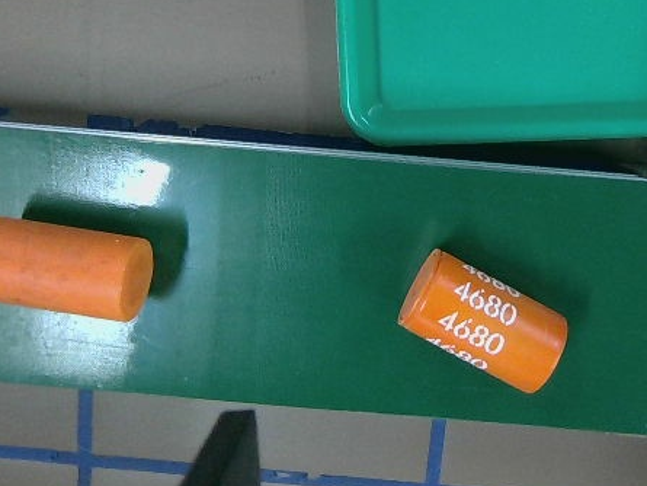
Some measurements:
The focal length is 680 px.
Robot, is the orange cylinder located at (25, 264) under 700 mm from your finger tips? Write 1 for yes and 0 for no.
1
